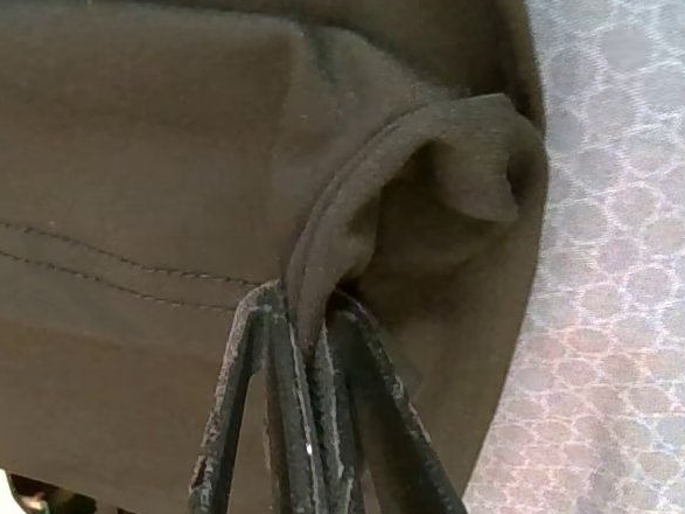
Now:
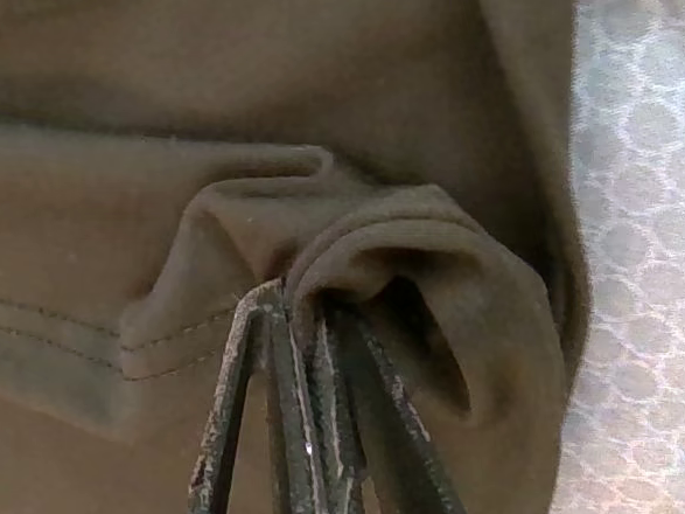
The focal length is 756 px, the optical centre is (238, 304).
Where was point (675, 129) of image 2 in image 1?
out of view
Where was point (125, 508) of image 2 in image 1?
[69, 416]
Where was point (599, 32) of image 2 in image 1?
out of view
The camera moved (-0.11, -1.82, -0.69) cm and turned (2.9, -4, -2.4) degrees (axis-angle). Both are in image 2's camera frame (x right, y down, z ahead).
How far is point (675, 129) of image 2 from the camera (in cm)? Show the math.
In image 1: out of view, so can't triangulate
Depth by eye ≈ 11.1 cm
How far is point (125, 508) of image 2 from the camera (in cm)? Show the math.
In image 1: (69, 416)
Lens distortion: small
Corrected for the turn = (69, 416) rotated by (-2.9, 4, 2.4) degrees = (117, 448)
Disparity in y = 448 - 508 = -60 px
Pixels from centre = 448 - 304 = 144 px
Depth = (focal length * move down - pixels from centre * move ahead) / disparity = (756 * (-1.82) - 144 * (-0.69)) / (-60) = (-1375.92 - (-99.36)) / (-60) = -1276.56 / (-60) = 21.3 cm
